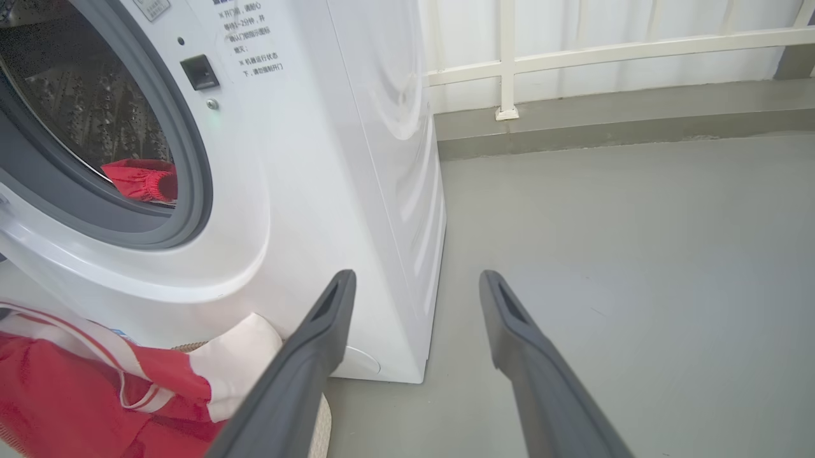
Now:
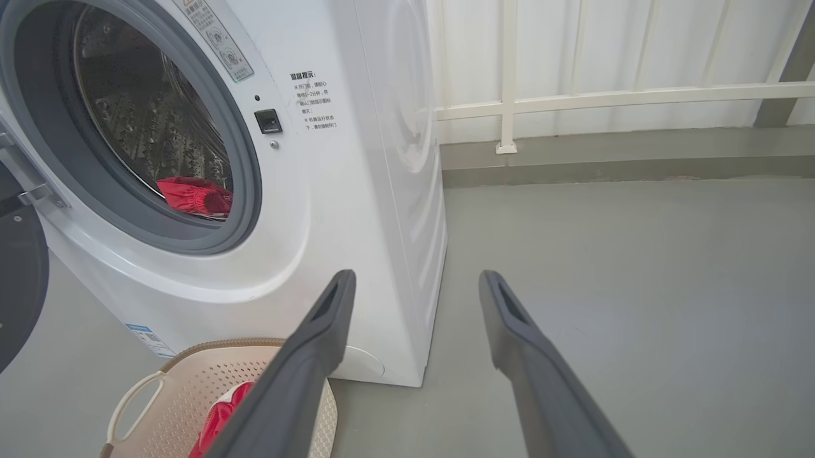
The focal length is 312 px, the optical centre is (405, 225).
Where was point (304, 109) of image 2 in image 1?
[237, 47]
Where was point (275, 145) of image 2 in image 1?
[213, 105]
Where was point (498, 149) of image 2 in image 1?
[498, 115]
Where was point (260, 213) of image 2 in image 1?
[213, 195]
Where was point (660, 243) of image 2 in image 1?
[680, 210]
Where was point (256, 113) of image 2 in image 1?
[183, 63]
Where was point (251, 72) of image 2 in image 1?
[167, 6]
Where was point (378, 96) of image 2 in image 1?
[343, 31]
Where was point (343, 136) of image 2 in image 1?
[294, 83]
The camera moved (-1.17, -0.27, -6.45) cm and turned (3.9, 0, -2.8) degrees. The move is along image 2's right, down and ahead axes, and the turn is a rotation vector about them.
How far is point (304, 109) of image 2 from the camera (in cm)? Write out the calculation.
In image 1: (237, 47)
Lens distortion: small
Corrected for the turn = (237, 47) rotated by (-3.9, 0, 2.8) degrees = (251, 67)
Parallax in x = 251 - 304 = -53 px
Pixels from centre = 251 - 405 = -154 px
Depth = (focal length · move right - pixels from centre · move ahead) / parallax = (312 · (-1.17) - (-154) · (-6.45)) / (-53) = (-365.04 - 993.3) / (-53) = -1358.34 / (-53) = 25.6 cm
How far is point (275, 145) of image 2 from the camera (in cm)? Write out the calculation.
In image 1: (213, 105)
Lens distortion: small
Corrected for the turn = (213, 105) rotated by (-3.9, 0, 2.8) degrees = (223, 120)
Parallax in x = 223 - 275 = -52 px
Pixels from centre = 223 - 405 = -182 px
Depth = (focal length · move right - pixels from centre · move ahead) / parallax = (312 · (-1.17) - (-182) · (-6.45)) / (-52) = (-365.04 - 1173.9) / (-52) = -1538.94 / (-52) = 29.6 cm
